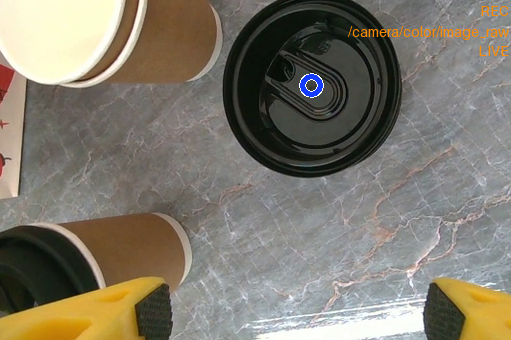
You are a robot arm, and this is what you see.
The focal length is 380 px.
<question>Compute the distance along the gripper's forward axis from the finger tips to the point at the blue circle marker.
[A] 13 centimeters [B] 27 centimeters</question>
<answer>[A] 13 centimeters</answer>
